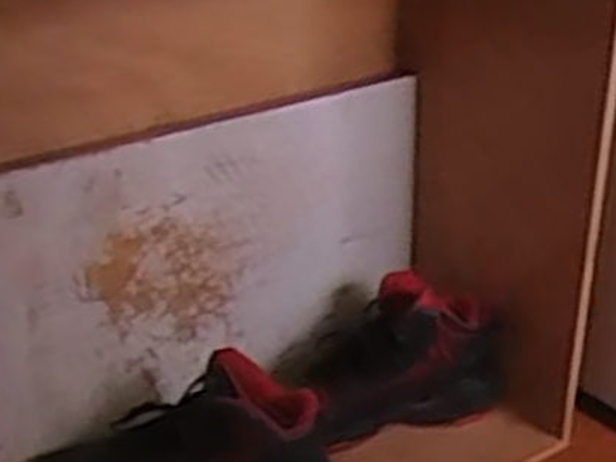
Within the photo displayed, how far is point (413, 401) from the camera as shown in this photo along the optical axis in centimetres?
117.0

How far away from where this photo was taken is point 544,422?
1.191 m

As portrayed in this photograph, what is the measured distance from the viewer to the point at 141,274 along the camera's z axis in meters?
1.069

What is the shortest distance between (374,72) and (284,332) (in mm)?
281

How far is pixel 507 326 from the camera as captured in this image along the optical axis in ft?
3.836

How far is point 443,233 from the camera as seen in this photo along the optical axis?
128.8 centimetres

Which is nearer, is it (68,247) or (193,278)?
(68,247)

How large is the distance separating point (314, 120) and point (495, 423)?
361 millimetres

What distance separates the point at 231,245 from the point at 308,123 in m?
0.139

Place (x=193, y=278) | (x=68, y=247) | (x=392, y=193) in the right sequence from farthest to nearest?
1. (x=392, y=193)
2. (x=193, y=278)
3. (x=68, y=247)

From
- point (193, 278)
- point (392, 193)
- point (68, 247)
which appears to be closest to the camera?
point (68, 247)

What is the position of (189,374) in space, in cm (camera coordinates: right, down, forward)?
(-11.6, 14.0, 114.6)

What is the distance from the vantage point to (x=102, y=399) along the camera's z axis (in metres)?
1.101

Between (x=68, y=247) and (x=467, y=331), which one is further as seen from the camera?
(x=467, y=331)

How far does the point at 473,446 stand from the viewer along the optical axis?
1.169m

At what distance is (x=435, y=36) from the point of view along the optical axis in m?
1.180

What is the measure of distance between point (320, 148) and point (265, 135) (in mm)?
84

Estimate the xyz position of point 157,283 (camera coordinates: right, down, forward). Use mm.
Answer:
(-138, 48, 1085)

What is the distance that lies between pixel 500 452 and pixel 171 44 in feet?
1.669

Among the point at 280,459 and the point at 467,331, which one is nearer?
the point at 280,459

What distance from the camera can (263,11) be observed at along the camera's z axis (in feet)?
3.501

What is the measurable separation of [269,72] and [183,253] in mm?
191

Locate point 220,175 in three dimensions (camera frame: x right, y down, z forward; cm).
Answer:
(-8.1, -5.1, 108.5)
